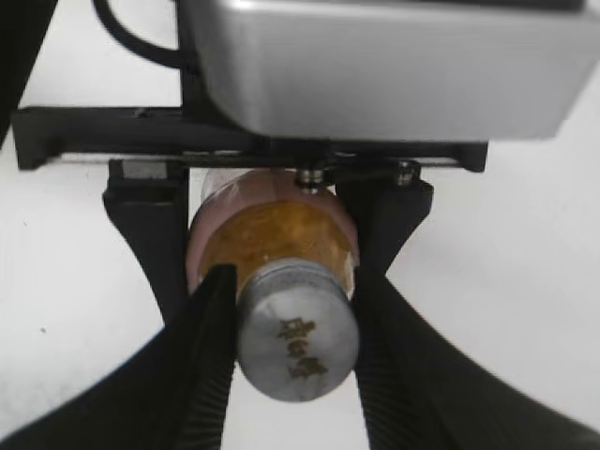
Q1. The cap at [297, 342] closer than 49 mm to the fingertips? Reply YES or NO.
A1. YES

